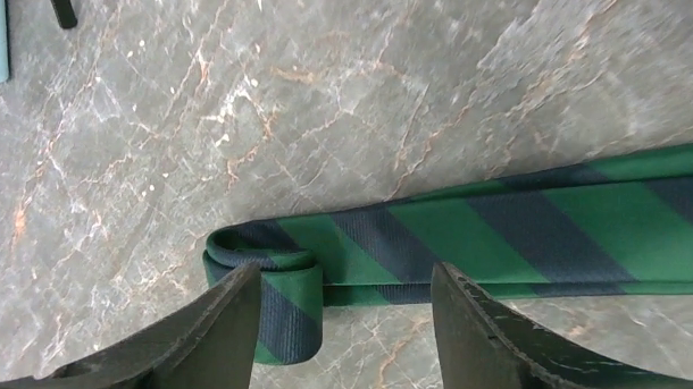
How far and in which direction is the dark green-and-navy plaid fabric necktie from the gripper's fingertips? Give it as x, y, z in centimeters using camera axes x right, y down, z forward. 10.5, -1.7, 0.1
